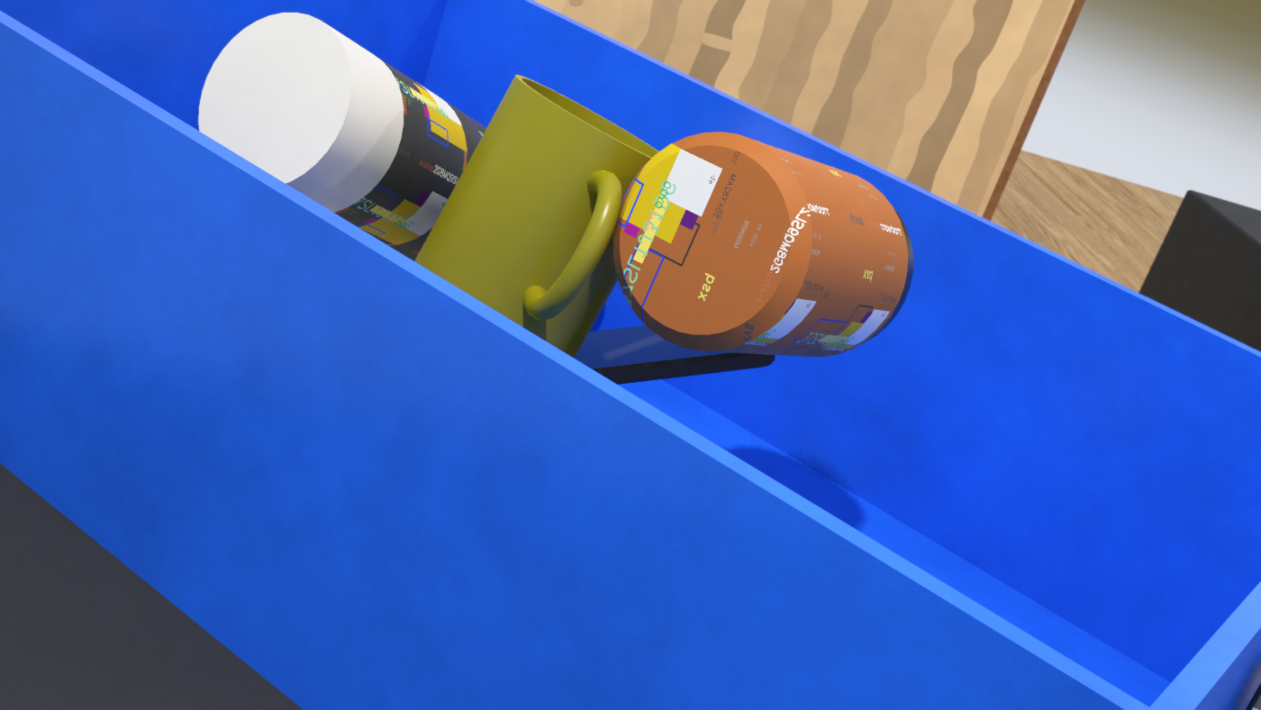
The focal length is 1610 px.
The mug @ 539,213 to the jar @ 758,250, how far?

~0.103 m

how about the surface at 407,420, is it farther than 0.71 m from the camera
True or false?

false

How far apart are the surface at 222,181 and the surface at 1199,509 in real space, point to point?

Best guess: 0.489 m.

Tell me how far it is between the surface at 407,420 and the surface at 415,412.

The distance is about 0.005 m.

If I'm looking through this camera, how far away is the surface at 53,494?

Somewhere near 0.634 m.

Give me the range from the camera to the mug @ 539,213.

Depth: 0.656 m.

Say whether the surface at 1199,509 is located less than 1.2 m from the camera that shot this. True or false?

true

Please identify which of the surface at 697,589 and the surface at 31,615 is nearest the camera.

The surface at 697,589 is nearer.

